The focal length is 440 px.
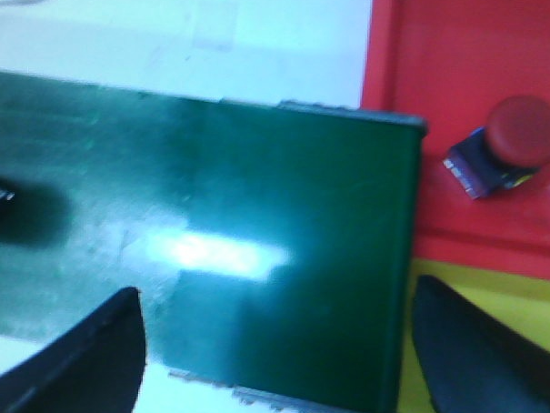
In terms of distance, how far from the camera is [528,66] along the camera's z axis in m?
0.30

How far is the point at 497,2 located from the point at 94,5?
11.60 inches

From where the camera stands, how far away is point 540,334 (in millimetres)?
270

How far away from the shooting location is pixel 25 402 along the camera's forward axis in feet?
0.23

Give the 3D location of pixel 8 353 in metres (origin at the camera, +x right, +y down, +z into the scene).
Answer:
(-0.178, 0.098, 0.304)

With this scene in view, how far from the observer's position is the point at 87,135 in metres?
0.24

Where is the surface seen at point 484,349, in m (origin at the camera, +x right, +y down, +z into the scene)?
(0.038, 0.026, 0.082)

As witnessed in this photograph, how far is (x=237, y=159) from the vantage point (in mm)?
235

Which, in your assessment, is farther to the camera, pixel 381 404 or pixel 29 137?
pixel 29 137

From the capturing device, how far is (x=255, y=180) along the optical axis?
9.14 inches

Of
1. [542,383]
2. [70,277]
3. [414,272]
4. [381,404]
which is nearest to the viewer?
[542,383]

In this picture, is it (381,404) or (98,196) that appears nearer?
(381,404)

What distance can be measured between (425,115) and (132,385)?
256 mm

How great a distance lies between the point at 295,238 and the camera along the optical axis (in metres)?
0.23

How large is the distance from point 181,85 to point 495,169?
0.21 metres

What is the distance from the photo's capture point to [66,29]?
0.33 meters

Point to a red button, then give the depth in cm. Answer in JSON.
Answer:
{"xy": [513, 146], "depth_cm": 21.4}

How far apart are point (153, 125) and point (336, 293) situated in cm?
13.2

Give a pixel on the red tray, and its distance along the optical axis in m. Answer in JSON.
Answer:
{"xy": [458, 68], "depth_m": 0.304}
